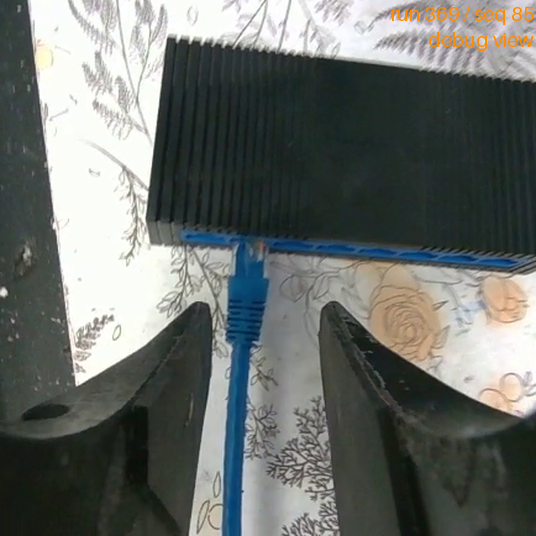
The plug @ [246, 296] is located two centimetres from the end effector's fingertips.
